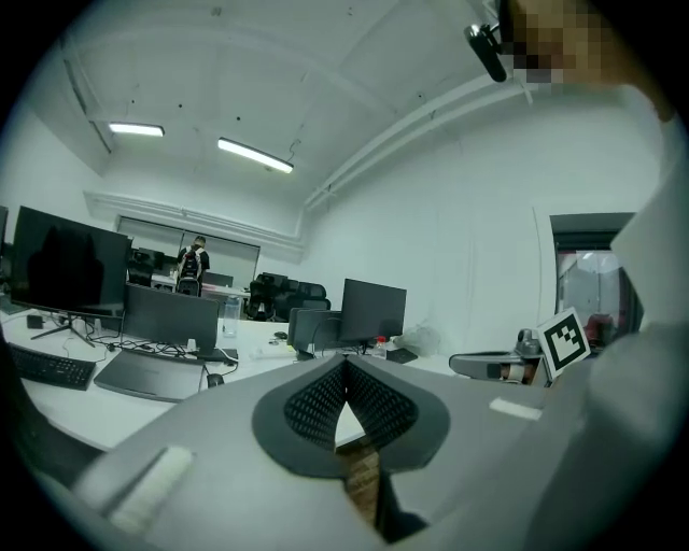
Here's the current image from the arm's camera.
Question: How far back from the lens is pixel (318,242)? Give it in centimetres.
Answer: 335.9 cm

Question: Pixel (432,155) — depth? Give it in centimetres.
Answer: 144.5 cm

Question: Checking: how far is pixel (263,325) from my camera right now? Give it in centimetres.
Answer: 119.6 cm

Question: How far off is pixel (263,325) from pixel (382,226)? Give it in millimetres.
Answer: 1680 mm

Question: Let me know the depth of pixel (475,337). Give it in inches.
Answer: 36.2 in

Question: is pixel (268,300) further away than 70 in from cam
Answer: Yes

